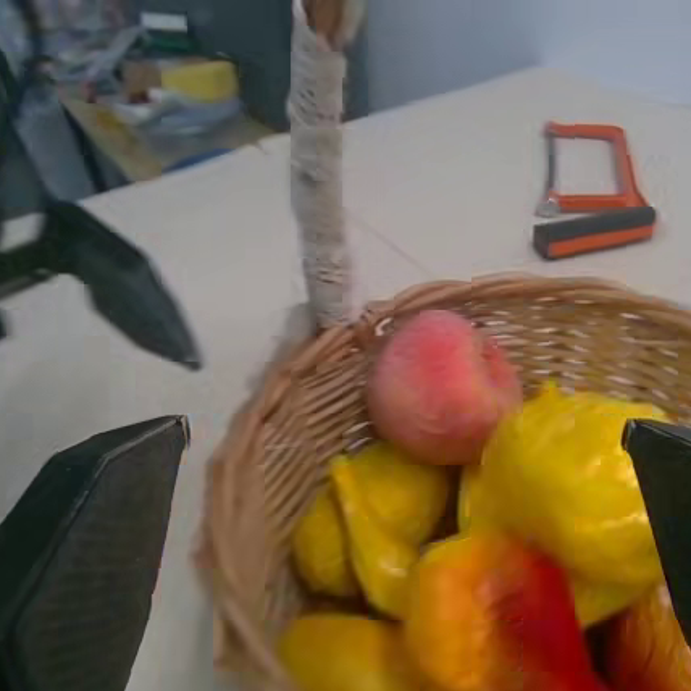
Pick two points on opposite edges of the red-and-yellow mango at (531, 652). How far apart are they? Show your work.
Physical size ≈ 4.2 cm
Opposite edges: (439, 689), (583, 633)
Apparent size = √((583 - 439)² + (689 - 633)²) = 155 px
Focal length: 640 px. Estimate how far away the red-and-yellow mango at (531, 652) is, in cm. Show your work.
Depth = focal length · physical size / apparent size = 640 · 4.2 / 155 = 17.3 cm
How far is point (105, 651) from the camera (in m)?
0.070
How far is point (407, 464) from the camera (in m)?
0.234
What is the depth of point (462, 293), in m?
0.255
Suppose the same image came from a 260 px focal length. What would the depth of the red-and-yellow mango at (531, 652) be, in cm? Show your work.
Depth = focal length · physical size / apparent size = 260 · 4.2 / 155 = 7.0 cm
